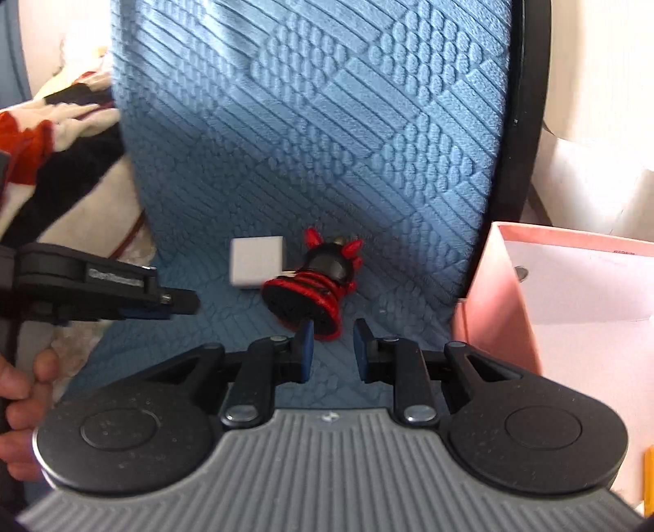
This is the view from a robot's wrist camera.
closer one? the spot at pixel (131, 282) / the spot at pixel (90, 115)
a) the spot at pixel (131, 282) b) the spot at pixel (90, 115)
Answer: a)
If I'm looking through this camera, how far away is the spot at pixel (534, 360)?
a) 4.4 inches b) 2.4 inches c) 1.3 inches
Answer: a)
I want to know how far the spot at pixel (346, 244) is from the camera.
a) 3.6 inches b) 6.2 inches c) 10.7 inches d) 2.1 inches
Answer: c)
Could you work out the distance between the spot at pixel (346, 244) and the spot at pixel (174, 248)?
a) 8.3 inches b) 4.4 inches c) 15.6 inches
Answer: a)
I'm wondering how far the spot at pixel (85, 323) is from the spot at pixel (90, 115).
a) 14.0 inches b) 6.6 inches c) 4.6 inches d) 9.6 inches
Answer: d)
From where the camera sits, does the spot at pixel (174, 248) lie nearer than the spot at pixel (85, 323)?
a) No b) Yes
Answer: a)
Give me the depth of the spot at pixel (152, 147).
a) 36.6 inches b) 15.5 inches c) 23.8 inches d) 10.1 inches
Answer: d)
